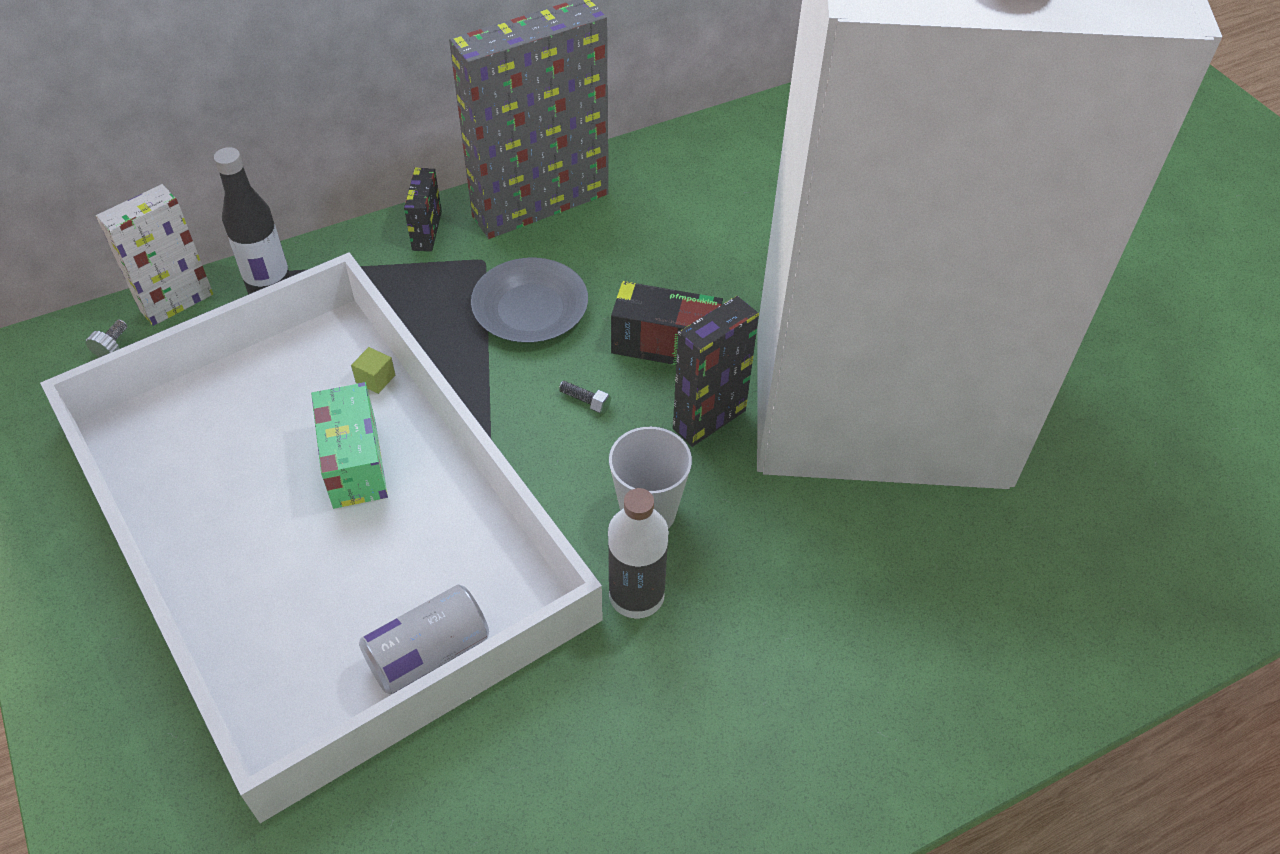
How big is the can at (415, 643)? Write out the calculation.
Actual size ≈ 12.5 cm
Opposite edges: (370, 669), (479, 608)
Size in pixels = √((479 - 370)² + (669 - 608)²) = 125 px
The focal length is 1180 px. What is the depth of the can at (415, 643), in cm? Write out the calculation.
Depth = focal length · actual size / size in pixels = 1180 · 12.5 / 125 = 118.0 cm
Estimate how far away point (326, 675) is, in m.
1.247
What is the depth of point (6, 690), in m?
1.235
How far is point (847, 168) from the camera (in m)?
1.049
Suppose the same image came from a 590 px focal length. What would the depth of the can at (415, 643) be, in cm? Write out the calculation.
Depth = focal length · actual size / size in pixels = 590 · 12.5 / 125 = 59.0 cm
